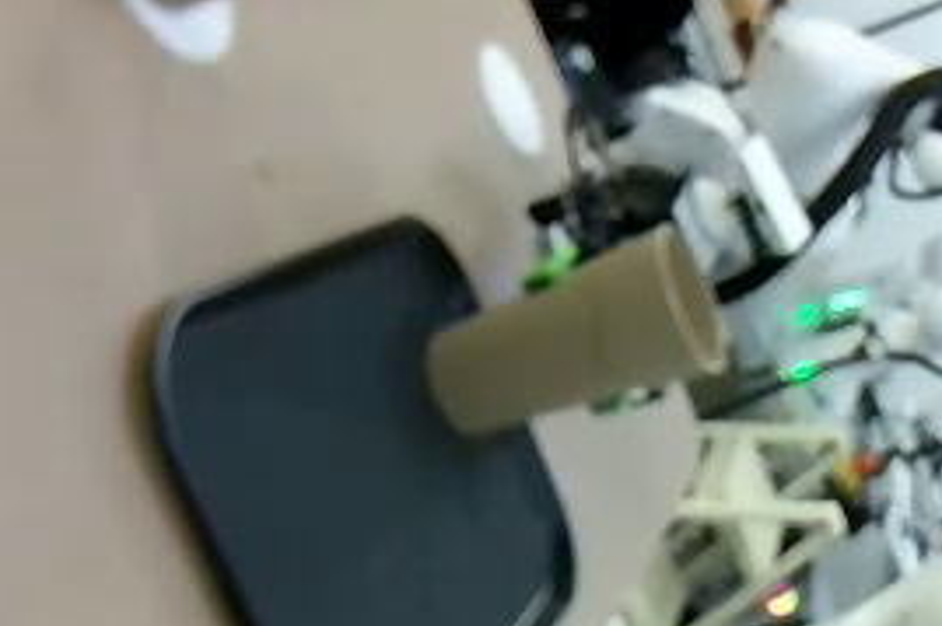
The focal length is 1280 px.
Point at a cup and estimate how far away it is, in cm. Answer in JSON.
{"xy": [628, 323], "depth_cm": 69.9}
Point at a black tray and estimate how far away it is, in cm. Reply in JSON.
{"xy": [393, 561], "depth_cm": 64.5}
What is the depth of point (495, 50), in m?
1.047
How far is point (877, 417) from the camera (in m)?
2.805
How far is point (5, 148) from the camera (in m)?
0.474
